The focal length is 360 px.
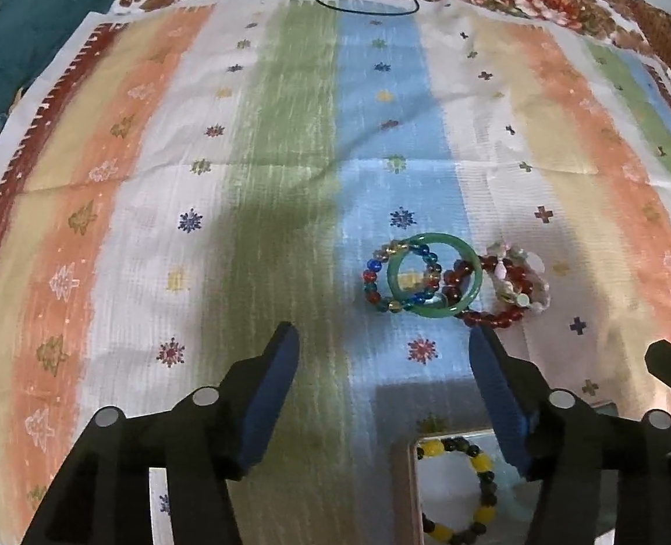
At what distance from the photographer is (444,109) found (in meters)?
0.362

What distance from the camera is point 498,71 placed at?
1.331ft

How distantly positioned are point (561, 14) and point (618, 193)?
542mm

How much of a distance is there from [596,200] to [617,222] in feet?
0.115

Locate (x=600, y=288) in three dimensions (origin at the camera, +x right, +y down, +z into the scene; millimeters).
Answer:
(249, 21, 271)

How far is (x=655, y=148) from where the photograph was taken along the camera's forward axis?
37.3 cm

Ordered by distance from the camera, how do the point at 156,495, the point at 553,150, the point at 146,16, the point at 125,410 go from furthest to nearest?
the point at 146,16
the point at 553,150
the point at 125,410
the point at 156,495

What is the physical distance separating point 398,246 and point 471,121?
0.617ft

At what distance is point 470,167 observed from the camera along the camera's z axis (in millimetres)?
327

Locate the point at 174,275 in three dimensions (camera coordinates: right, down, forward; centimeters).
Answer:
(-13.2, 0.5, 27.3)

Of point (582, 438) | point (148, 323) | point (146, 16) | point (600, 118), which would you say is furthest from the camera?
point (146, 16)

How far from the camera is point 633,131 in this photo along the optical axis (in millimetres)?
383

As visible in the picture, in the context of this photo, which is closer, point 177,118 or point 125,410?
point 125,410

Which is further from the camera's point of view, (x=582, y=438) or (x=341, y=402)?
(x=341, y=402)

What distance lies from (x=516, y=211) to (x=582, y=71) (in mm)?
407

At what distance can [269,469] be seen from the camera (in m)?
0.211

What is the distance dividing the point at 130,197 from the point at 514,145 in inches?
16.08

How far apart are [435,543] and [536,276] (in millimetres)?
234

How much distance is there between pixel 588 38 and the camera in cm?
50.1

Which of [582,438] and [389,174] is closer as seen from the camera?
[582,438]

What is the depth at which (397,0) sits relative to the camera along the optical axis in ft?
1.632

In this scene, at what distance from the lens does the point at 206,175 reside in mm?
318

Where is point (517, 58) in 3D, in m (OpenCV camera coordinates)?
(0.276, -0.333, 0.431)
